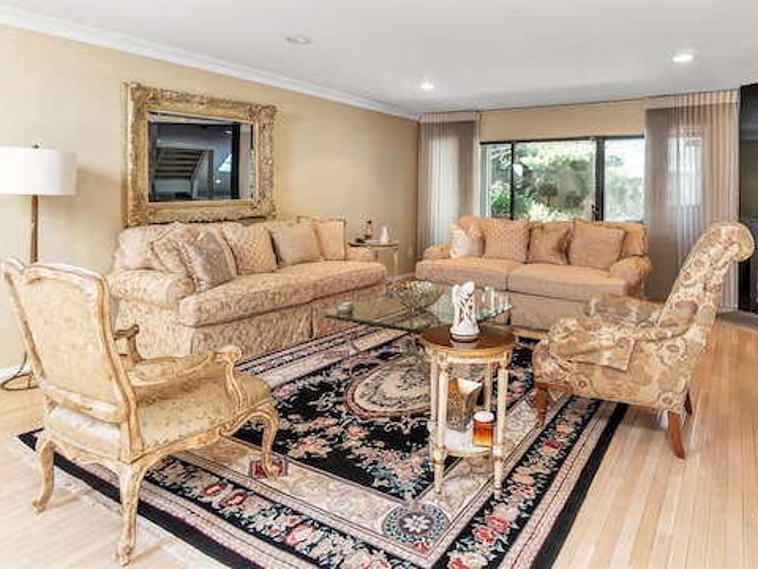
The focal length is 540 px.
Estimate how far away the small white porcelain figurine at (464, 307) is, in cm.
235.2
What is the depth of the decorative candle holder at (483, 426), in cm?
226.2
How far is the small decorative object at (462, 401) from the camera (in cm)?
240.3
